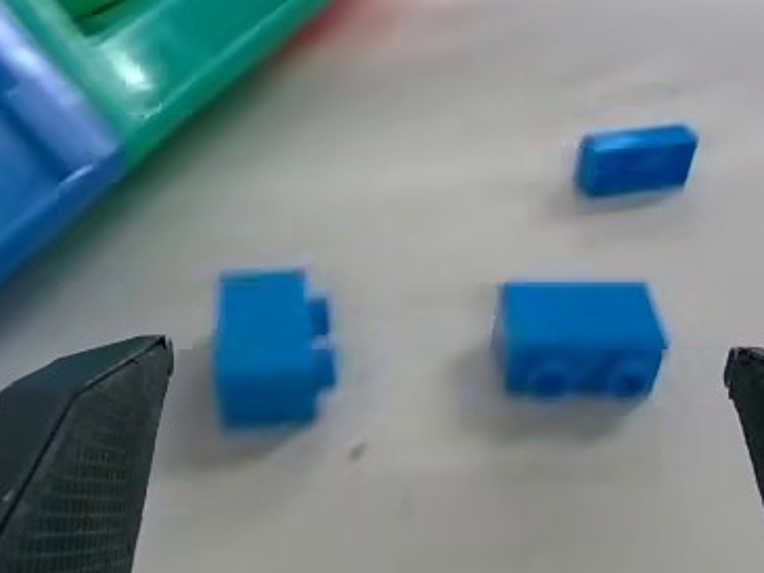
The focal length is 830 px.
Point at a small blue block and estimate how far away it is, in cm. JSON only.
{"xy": [576, 337], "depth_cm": 16.3}
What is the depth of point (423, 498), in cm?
15.2
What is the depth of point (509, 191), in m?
0.23
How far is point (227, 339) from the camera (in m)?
0.16
